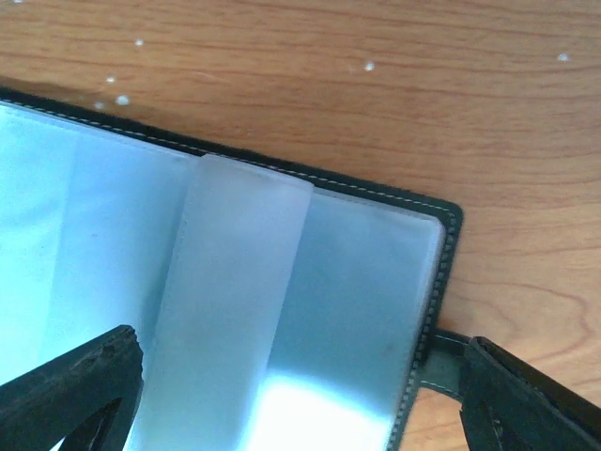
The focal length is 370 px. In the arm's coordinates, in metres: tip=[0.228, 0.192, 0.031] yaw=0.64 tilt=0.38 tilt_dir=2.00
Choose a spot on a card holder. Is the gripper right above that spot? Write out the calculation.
Card holder: pixel (278, 286)
Spot straight below the gripper: (300, 320)
Error right in the picture ≈ -0.007 m
Error up in the picture ≈ 0.013 m
Picture right, in the arm's axes = (cos(yaw), sin(yaw)) = (cos(0.64), sin(0.64)) = (0.802, 0.597)
Picture up, in the arm's axes = (-sin(yaw), cos(yaw)) = (-0.597, 0.802)
Move = error right · picture right + error up · picture up = -0.007 · (0.802, 0.597) + 0.013 · (-0.597, 0.802) = (-0.013, 0.006) m
Target = tip + move = (0.228, 0.192) + (-0.013, 0.006) = (0.215, 0.198) m
Length of the move = √((-0.013)² + 0.006²) = 0.014 m
Lined up (within 0.02 m)? 0.014 < 0.02, so yes
